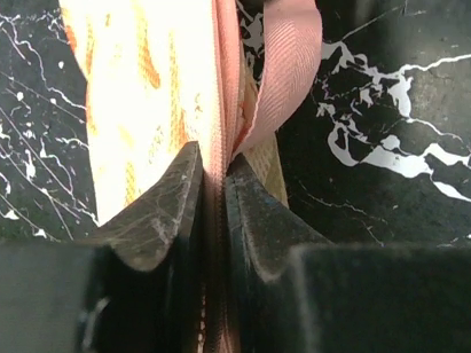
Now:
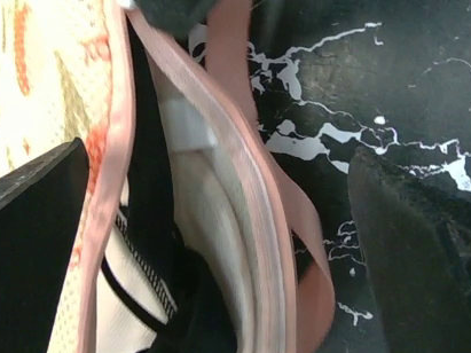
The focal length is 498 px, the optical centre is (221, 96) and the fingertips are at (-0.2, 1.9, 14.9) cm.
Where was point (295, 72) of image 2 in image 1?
[406, 89]
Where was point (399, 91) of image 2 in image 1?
out of view
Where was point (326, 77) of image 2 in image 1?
[438, 97]
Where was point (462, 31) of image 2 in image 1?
out of view
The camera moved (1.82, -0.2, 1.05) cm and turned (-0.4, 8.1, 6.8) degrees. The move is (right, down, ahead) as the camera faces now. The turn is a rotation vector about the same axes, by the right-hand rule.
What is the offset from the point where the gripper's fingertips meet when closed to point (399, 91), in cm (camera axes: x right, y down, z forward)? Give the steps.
In image 1: out of view, so can't triangulate
Depth ≈ 21.9 cm
Right of the camera = (x - centre x) · depth / focal length = (399 - 221) · 21.9 / 498 = 7.8 cm
Down from the camera = (y - centre y) · depth / focal length = (91 - 96) · 21.9 / 498 = -0.2 cm
From the fingertips = (right, down, depth) - fingertips = (7.8, -0.2, 21.9) - (-0.2, 1.9, 14.9) = (8.0, -2.1, 7.0) cm
If I closed now, would that point be between the fingertips? no
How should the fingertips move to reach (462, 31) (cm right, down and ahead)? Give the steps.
In image 1: out of view, so can't triangulate
Depth ≈ 20.9 cm
Right of the camera = (x - centre x) · depth / focal length = (462 - 221) · 20.9 / 498 = 10.1 cm
Down from the camera = (y - centre y) · depth / focal length = (31 - 96) · 20.9 / 498 = -2.7 cm
From the fingertips = (right, down, depth) - fingertips = (10.1, -2.7, 20.9) - (-0.2, 1.9, 14.9) = (10.3, -4.6, 6.0) cm
If I closed now, would that point be between the fingertips? no
